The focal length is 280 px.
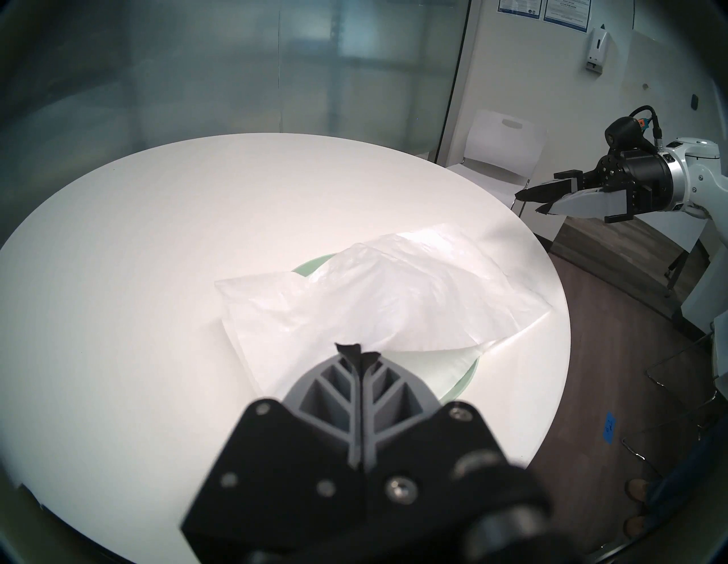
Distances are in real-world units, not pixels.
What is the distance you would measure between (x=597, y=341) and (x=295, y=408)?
6.172 feet

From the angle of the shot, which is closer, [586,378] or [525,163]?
[586,378]

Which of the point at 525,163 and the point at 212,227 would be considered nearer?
the point at 212,227

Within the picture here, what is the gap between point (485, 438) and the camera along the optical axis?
0.07 meters

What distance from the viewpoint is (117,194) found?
1.341ft

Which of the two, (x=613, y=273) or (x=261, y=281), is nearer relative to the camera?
(x=261, y=281)

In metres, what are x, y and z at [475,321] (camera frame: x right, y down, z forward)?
(0.103, 0.036, 0.246)

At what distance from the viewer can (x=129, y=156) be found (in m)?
0.55

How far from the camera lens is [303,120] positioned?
1.00 metres

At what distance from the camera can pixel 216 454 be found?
16.2 cm

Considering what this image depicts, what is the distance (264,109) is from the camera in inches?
34.19

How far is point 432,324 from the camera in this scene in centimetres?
21.8

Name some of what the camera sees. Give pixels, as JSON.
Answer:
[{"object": "sheet", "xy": [374, 307]}]

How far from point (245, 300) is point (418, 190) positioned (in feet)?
1.34

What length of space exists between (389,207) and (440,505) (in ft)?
1.45

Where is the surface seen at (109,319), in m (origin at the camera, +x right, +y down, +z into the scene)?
(-0.241, 0.035, 0.225)

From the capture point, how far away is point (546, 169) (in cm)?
174.3

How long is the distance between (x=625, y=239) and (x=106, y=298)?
3307 millimetres
